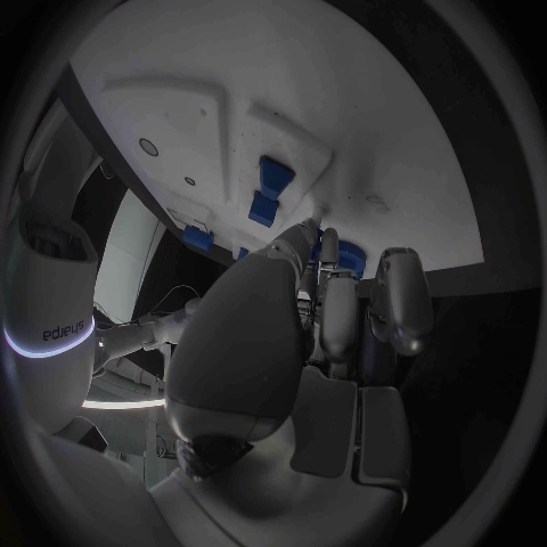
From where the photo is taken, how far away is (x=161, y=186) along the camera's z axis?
183 millimetres

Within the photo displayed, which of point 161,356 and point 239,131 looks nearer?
point 239,131

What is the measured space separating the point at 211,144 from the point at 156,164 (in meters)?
0.088

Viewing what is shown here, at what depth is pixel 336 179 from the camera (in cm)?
9.6

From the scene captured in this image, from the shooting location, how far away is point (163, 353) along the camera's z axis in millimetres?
1286

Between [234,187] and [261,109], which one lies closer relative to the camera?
[261,109]

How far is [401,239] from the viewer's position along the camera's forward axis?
4.56 inches

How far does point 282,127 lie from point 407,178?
0.078 metres

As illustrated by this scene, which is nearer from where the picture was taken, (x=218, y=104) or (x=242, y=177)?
(x=218, y=104)

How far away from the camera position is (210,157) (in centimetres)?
10.3

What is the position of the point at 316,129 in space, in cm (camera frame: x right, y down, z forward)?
(2.2, -6.4, 7.0)

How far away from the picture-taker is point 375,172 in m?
0.077

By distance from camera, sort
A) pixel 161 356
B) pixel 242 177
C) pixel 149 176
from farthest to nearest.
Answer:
1. pixel 161 356
2. pixel 149 176
3. pixel 242 177

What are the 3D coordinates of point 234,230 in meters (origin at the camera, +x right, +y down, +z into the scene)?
(-0.072, -0.060, 0.262)

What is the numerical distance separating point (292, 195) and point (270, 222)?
26 millimetres

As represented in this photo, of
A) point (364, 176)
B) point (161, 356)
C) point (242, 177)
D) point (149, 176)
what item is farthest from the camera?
point (161, 356)

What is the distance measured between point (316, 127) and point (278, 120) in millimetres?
21

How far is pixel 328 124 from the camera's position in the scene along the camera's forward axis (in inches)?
2.57

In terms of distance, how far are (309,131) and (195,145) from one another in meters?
0.082

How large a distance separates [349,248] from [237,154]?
0.434 ft

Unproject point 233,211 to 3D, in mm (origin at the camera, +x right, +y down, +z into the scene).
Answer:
(-57, -67, 197)

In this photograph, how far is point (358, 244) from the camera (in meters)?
0.155

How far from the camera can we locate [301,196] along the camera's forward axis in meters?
0.112
